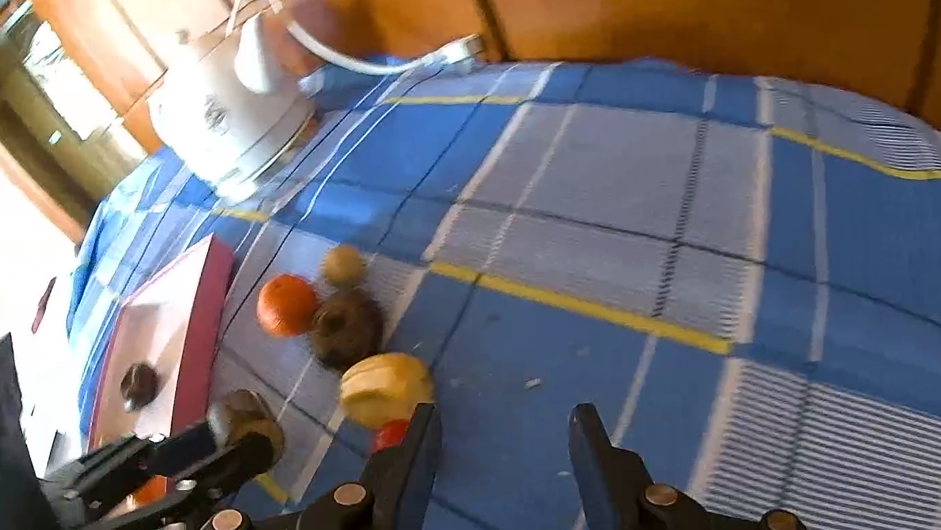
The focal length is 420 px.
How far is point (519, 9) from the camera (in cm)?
30.4
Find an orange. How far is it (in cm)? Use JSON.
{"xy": [287, 301], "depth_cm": 21.6}
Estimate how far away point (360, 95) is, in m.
0.40
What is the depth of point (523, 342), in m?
0.20
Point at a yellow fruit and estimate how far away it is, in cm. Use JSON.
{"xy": [382, 387], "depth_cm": 17.4}
